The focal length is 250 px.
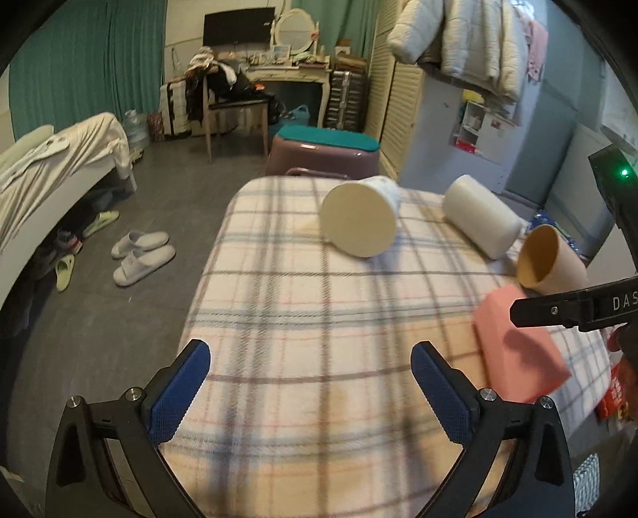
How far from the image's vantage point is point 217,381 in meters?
0.140

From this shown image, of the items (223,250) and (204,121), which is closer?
(223,250)

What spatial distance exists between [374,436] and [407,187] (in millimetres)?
1307

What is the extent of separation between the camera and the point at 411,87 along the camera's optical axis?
1.081 meters

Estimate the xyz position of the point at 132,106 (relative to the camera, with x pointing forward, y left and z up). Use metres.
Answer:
(1.963, 2.290, 2.150)

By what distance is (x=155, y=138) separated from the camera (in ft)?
6.540

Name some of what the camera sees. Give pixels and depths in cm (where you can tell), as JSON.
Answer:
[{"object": "bed", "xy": [60, 167]}, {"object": "plaid-covered table", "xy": [303, 303], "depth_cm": 19.0}]

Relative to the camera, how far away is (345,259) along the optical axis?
0.227 m

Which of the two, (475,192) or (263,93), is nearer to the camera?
(475,192)

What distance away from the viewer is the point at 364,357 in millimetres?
162

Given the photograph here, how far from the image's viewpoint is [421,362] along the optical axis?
0.314 feet

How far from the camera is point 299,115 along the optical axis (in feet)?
5.460

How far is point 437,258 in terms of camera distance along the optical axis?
0.243 meters

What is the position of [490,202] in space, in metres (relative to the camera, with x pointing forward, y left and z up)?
(0.232, -0.222, 0.087)

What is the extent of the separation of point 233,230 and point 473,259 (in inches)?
10.93

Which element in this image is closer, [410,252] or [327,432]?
[327,432]

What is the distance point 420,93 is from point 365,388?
1.230 m

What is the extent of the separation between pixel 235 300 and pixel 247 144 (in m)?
2.087
